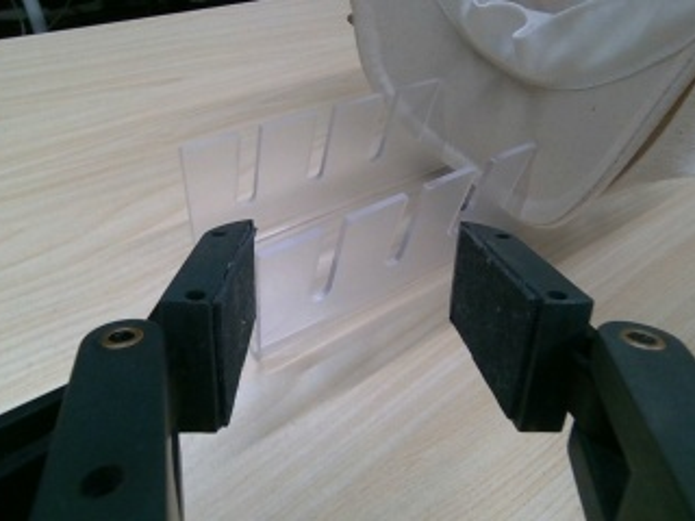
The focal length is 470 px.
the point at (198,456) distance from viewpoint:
7 in
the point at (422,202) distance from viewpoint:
8 in
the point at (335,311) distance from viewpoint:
8 in
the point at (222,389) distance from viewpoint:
3 in
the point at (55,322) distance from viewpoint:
8 in
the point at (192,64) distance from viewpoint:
14 in
